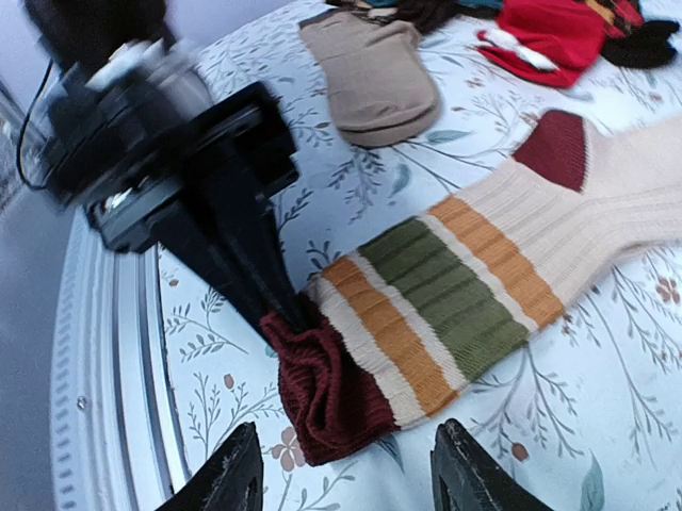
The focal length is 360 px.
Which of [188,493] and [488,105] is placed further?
[488,105]

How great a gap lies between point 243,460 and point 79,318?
247 mm

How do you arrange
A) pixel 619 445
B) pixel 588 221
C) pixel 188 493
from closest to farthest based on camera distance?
pixel 188 493 < pixel 619 445 < pixel 588 221

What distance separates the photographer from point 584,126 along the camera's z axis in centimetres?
15.1

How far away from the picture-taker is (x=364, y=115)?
0.766 feet

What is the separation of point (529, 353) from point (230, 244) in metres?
0.129

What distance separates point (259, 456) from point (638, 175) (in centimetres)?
21.0

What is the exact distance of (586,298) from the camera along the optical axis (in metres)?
0.133

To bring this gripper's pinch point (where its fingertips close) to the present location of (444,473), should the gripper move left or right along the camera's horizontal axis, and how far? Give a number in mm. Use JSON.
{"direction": "right", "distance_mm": 27}

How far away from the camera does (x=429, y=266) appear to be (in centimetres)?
15.5

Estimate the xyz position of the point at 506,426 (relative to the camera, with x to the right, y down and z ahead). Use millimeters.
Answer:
(63, 66, 118)

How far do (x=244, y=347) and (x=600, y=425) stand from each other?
166 millimetres

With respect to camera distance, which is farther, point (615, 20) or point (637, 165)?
point (615, 20)

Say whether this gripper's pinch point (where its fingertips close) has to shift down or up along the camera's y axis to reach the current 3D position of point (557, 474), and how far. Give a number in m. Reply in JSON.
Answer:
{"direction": "down", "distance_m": 0.029}

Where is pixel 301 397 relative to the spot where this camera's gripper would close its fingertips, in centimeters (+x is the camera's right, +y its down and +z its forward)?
(-1.8, 0.5, 4.2)

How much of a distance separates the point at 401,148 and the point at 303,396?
158mm

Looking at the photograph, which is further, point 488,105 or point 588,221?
point 488,105

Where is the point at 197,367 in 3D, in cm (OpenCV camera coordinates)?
(-7.8, 6.2, 17.9)

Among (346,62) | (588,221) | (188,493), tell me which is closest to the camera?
(188,493)

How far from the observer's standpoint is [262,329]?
0.145 m

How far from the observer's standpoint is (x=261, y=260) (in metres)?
0.141

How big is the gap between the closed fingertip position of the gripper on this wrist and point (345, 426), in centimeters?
3.0

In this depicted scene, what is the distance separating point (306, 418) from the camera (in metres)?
0.127

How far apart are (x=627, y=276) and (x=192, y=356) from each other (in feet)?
0.734

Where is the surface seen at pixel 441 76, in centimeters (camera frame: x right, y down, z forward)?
(7.7, -13.8, 25.3)

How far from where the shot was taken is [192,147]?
136mm

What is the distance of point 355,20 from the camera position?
14.08 inches
